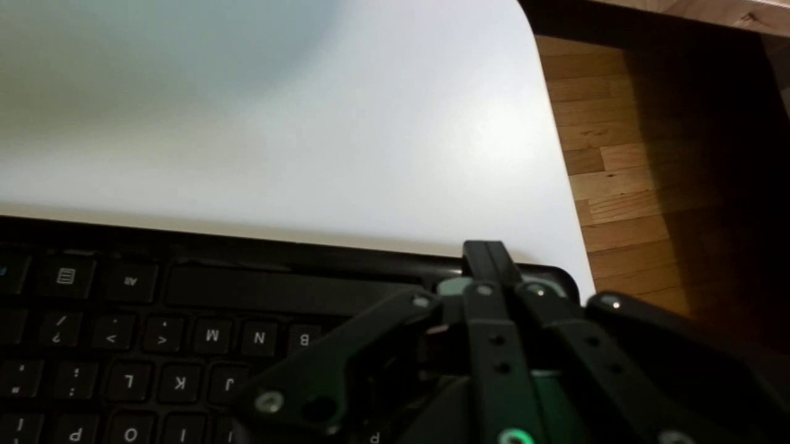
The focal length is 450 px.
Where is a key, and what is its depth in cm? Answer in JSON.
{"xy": [20, 372], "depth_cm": 17.3}
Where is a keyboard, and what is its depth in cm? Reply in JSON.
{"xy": [149, 313], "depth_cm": 18.9}
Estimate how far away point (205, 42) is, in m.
0.234
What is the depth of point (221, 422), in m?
0.079
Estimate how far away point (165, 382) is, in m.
0.182
